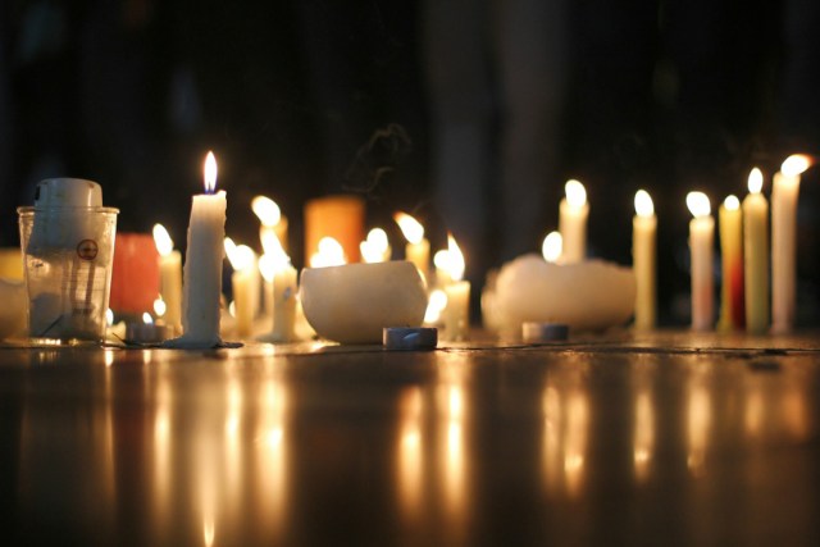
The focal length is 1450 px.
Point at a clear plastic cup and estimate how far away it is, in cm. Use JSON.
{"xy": [67, 270], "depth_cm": 97.2}
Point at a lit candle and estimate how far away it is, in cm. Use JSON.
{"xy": [203, 265], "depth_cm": 93.8}
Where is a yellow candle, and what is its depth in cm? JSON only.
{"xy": [784, 241], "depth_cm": 120.1}
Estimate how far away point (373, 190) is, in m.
1.53
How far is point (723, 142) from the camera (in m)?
1.40
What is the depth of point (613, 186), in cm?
147.1
